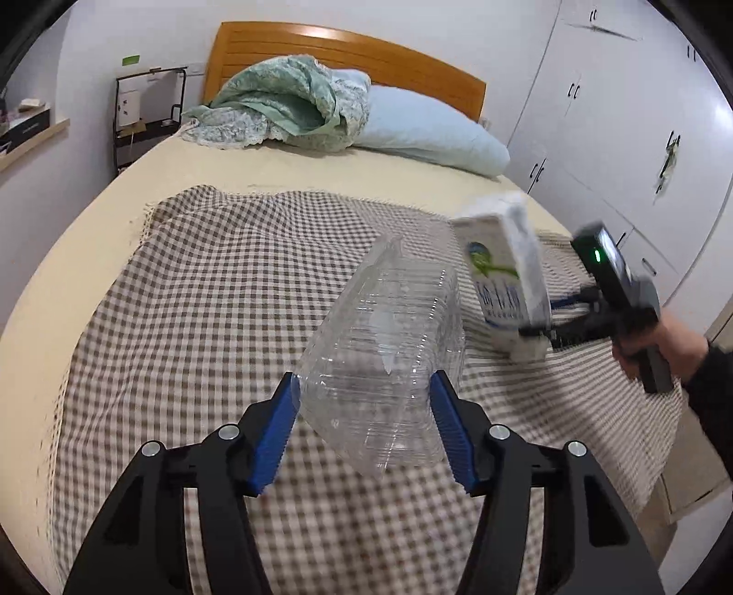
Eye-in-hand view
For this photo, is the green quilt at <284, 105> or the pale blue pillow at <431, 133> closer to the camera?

The green quilt.

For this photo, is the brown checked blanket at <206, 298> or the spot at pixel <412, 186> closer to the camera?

The brown checked blanket at <206, 298>.

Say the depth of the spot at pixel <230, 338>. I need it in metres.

0.25 metres.

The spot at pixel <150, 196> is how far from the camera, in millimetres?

408 millimetres.

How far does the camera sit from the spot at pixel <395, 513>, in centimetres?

18 centimetres.

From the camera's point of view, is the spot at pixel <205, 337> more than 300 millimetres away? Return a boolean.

False

